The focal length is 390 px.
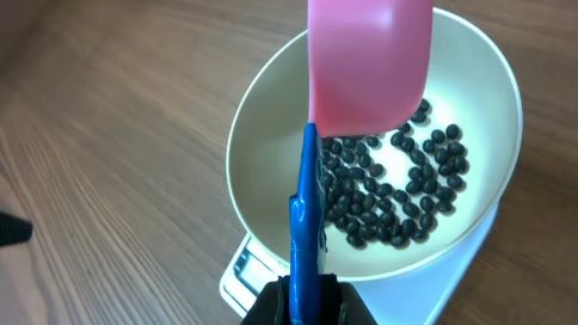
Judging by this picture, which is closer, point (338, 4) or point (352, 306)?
point (352, 306)

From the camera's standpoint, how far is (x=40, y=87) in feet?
2.10

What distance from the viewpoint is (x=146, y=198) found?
0.42m

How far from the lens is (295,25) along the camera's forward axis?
16.28 inches

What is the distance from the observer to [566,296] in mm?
219

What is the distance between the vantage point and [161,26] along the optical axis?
538 mm

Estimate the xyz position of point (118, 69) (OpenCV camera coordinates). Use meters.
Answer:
(-0.234, -0.128, 0.546)

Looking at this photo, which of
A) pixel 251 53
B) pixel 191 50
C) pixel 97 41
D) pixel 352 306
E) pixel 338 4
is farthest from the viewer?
pixel 97 41

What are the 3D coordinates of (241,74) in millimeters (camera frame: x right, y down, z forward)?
(-50, -96, 425)

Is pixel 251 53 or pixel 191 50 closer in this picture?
pixel 251 53

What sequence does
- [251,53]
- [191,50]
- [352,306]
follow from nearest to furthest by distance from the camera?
[352,306], [251,53], [191,50]

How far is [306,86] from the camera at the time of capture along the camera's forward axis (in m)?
0.28

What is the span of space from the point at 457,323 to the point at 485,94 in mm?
144

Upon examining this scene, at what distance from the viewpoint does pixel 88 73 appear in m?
0.58

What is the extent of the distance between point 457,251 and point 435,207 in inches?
1.21

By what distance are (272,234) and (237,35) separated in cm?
29.8

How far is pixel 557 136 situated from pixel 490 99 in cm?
8.8

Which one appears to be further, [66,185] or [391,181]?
[66,185]

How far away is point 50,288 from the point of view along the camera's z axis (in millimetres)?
442

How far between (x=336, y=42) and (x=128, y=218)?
37.7 centimetres

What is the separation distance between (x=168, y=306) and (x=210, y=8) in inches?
13.99

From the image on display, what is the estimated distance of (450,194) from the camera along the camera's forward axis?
23.4cm

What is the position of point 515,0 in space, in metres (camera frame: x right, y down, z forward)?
(0.185, -0.132, 0.303)
